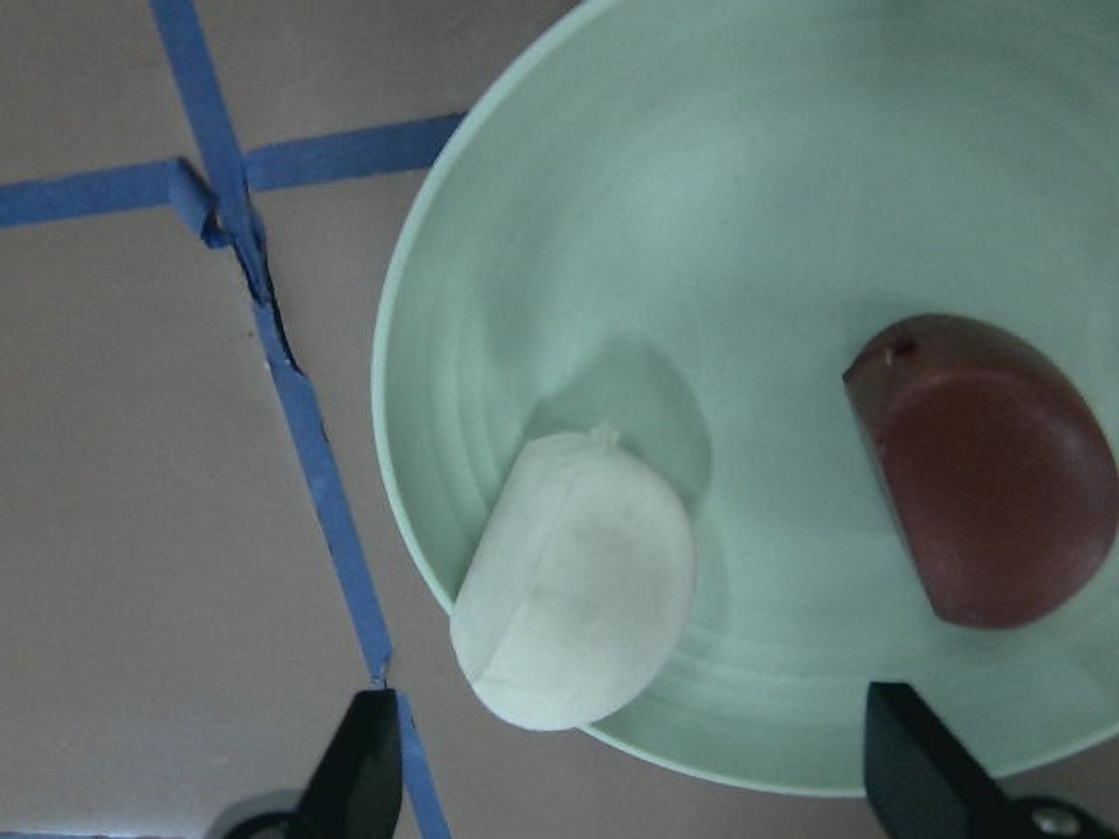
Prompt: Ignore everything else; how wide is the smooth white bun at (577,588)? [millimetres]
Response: about 51 mm

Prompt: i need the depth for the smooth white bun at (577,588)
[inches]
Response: about 6.5 in

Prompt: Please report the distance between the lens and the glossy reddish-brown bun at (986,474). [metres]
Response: about 0.147 m

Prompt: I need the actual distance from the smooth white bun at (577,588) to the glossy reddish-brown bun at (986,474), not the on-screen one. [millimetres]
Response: about 80 mm

